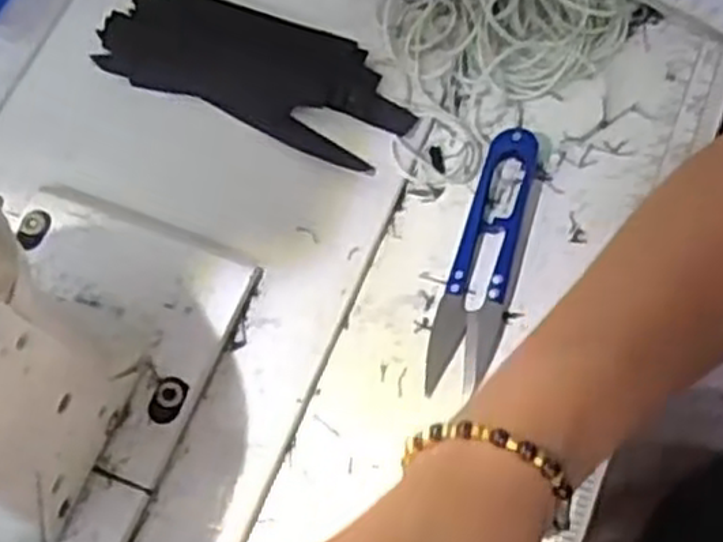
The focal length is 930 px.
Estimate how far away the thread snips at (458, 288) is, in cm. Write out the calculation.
Edge pixels: (514, 127), (432, 394)
True span ≈ 11.4 cm
Span in pixels = sqrt((514 - 432)^2 + (394 - 127)^2) = 279 px
Depth = focal length * true span / span in pixels = 930 * 11.4 / 279 = 38.0 cm
